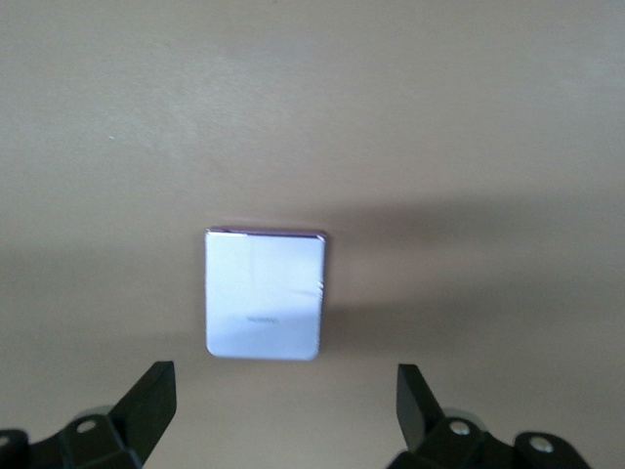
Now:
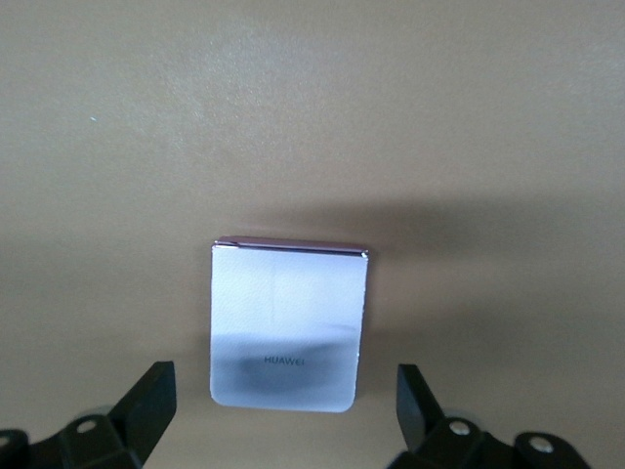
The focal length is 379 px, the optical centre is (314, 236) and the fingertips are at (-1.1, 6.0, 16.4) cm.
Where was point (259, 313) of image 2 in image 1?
[243, 284]
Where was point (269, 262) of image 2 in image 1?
[249, 244]
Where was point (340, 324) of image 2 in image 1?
[304, 291]
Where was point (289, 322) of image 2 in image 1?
[266, 290]
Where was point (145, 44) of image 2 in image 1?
[150, 80]
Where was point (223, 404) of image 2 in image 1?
[216, 355]
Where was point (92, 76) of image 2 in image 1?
[111, 105]
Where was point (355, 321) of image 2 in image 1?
[315, 288]
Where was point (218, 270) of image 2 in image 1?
[210, 251]
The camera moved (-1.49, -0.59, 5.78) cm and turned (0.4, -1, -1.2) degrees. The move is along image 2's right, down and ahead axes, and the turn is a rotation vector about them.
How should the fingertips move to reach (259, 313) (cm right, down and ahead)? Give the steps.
Same point in image 1: (243, 284)
Lens distortion: small
Without the rotation = (243, 284) rotated by (-0.4, 1, 1.2) degrees = (249, 285)
Shift in y = 285 - 313 = -28 px
Pixels from centre = 285 - 236 = 49 px
Depth = (focal length * move down - pixels from centre * move ahead) / shift = (379 * (-0.59) - 49 * 5.78) / (-28) = (-223.61 - 283.22) / (-28) = -506.83 / (-28) = 18.1 cm
Right of the camera = (x - centre x) * depth / focal length = (259 - 314) * 18.1 / 379 = -2.6 cm
Down from the camera = (y - centre y) * depth / focal length = (313 - 236) * 18.1 / 379 = 3.7 cm
From the fingertips = (right, down, depth) - fingertips = (-2.6, 3.7, 18.1) - (-1.1, 6.0, 16.4) = (-1.5, -2.3, 1.7) cm
Between the fingers? no
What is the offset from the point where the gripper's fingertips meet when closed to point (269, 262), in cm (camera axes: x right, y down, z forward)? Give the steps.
Same point in image 1: (249, 244)
Lens distortion: small, but the parallax is too slight for a reliable depth
Depth by eye: about 17.8 cm
Right of the camera = (x - centre x) * depth / focal length = (269 - 314) * 17.8 / 379 = -2.1 cm
Down from the camera = (y - centre y) * depth / focal length = (262 - 236) * 17.8 / 379 = 1.2 cm
From the fingertips = (right, down, depth) - fingertips = (-2.1, 1.2, 17.8) - (-1.1, 6.0, 16.4) = (-1.0, -4.8, 1.4) cm
Between the fingers? no
